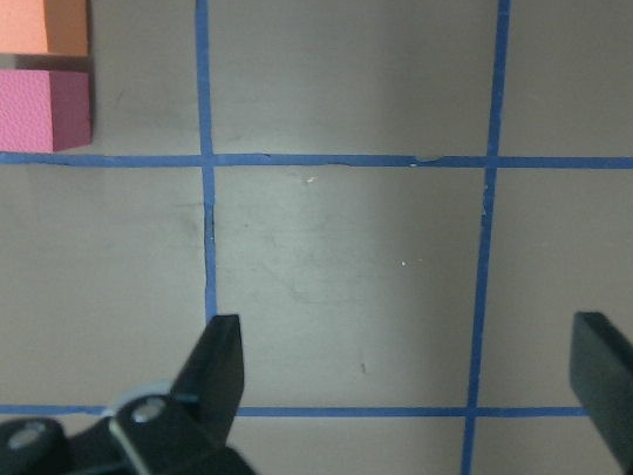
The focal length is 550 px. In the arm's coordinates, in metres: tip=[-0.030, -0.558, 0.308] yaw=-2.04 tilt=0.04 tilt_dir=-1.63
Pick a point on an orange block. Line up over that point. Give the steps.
Orange block: pixel (32, 0)
Spot straight below the gripper: (373, 169)
Gap right in the picture ≈ -0.236 m
Gap up in the picture ≈ 0.132 m
Picture right, in the arm's axes = (cos(yaw), sin(yaw)) = (cos(-2.04), sin(-2.04)) = (-0.452, -0.892)
Picture up, in the arm's axes = (-sin(yaw), cos(yaw)) = (0.892, -0.452)
Move = gap right * picture right + gap up * picture up = -0.236 * (-0.452, -0.892) + 0.132 * (0.892, -0.452) = (0.224, 0.151) m
Goal = tip + move = (-0.030, -0.558) + (0.224, 0.151) = (0.194, -0.407) m
Distance to move = sqrt(0.224^2 + 0.151^2) = 0.270 m
Lined up already (within 0.02 m)? 0.270 >= 0.02, so no
